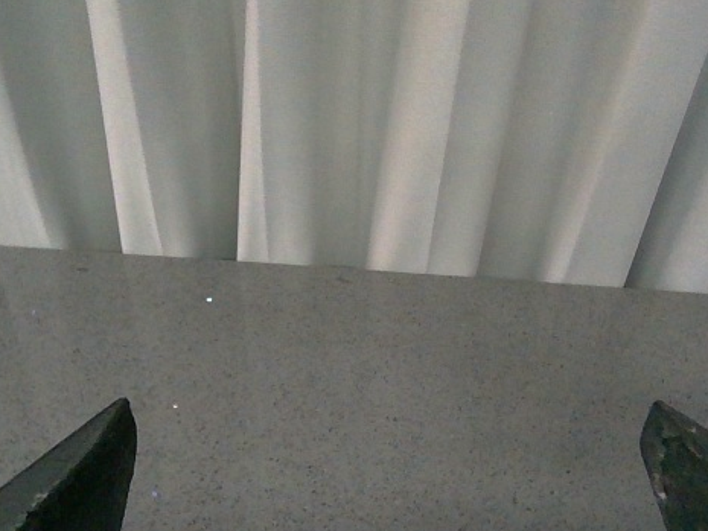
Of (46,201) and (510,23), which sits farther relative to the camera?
(46,201)

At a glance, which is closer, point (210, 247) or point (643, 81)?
point (643, 81)

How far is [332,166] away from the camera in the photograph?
0.647m

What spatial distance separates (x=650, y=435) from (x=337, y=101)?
550mm

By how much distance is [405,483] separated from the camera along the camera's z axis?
1.386 ft

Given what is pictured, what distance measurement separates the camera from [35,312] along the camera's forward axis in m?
0.573

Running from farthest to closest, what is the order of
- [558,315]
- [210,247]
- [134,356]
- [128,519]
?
[210,247] → [558,315] → [134,356] → [128,519]

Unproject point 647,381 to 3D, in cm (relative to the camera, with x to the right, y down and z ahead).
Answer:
(26.1, 10.3, 54.4)

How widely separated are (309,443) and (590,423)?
8.92 inches

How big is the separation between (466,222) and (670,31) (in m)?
0.249

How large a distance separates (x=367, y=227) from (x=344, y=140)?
4.11 inches

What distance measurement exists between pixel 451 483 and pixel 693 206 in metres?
0.423

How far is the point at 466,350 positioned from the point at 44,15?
0.504 metres

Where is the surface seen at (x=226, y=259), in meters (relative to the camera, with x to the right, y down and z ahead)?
(-0.152, -0.007, 0.717)

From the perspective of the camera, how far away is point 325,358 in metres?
0.544

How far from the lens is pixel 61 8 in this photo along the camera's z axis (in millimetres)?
561

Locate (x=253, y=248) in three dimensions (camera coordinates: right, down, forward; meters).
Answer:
(-0.113, -0.018, 0.680)

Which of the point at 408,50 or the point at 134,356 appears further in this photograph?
the point at 408,50

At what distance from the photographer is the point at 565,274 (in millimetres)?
686

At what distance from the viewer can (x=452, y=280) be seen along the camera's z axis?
26.80 inches

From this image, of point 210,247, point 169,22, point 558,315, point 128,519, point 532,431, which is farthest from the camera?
point 210,247

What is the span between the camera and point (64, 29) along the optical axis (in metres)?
0.571

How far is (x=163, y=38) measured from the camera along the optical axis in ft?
1.846
